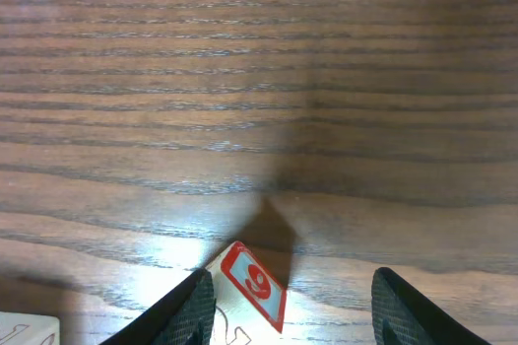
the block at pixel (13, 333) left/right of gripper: left
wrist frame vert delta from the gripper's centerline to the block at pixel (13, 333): 3.5 centimetres down
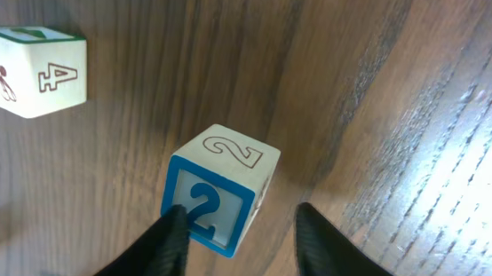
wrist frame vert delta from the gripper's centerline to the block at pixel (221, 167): 2.1 centimetres up
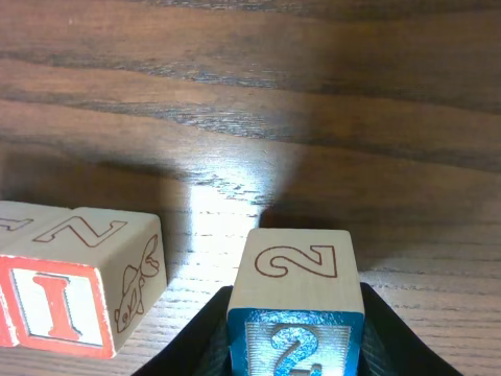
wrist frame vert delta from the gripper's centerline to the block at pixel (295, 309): 1.7 centimetres up
